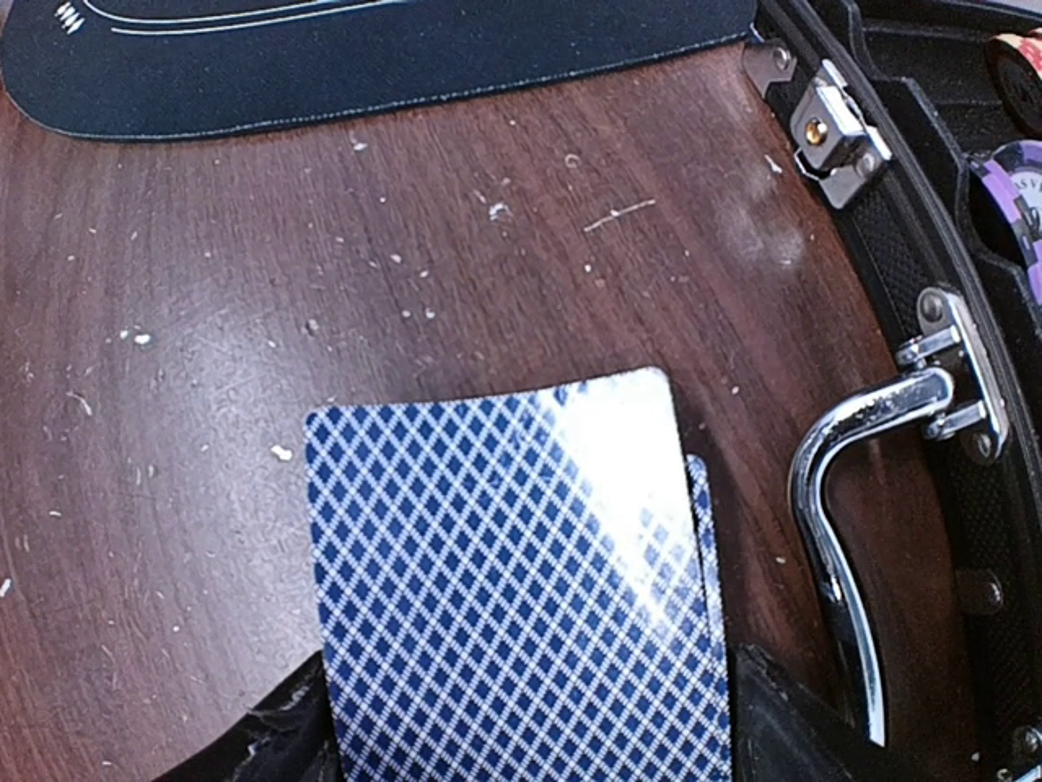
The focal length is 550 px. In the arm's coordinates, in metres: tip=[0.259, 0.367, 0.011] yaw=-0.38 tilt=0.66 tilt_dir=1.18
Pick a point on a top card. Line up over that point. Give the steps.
Top card: at (505, 553)
Going straight down, the gripper lands at: (537, 684)
Offset right in the picture ≈ -0.004 m
Offset up in the picture ≈ 0.026 m
Picture right, in the arm's axes = (cos(yaw), sin(yaw)) = (cos(-0.38), sin(-0.38)) = (0.929, -0.371)
Picture up, in the arm's axes = (-sin(yaw), cos(yaw)) = (0.371, 0.929)
Move = offset right × picture right + offset up × picture up = -0.004 × (0.929, -0.371) + 0.026 × (0.371, 0.929) = (0.006, 0.026) m
Goal = tip + move = (0.259, 0.367) + (0.006, 0.026) = (0.265, 0.393) m
Distance to move = √(0.006² + 0.026²) = 0.027 m
Lined up before the move (within 0.02 m)? 0.027 ≥ 0.02, so no
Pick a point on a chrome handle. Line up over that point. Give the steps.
Chrome handle: at (809, 481)
Going straight down, the gripper lands at: (537, 684)
Offset right in the picture ≈ 0.051 m
Offset up in the picture ≈ 0.036 m
Picture right, in the arm's axes = (cos(yaw), sin(yaw)) = (cos(-0.38), sin(-0.38)) = (0.929, -0.371)
Picture up, in the arm's axes = (-sin(yaw), cos(yaw)) = (0.371, 0.929)
Move = offset right × picture right + offset up × picture up = 0.051 × (0.929, -0.371) + 0.036 × (0.371, 0.929) = (0.061, 0.015) m
Goal = tip + move = (0.259, 0.367) + (0.061, 0.015) = (0.320, 0.382) m
Distance to move = √(0.061² + 0.015²) = 0.063 m
Lined up before the move (within 0.02 m)? 0.063 ≥ 0.02, so no
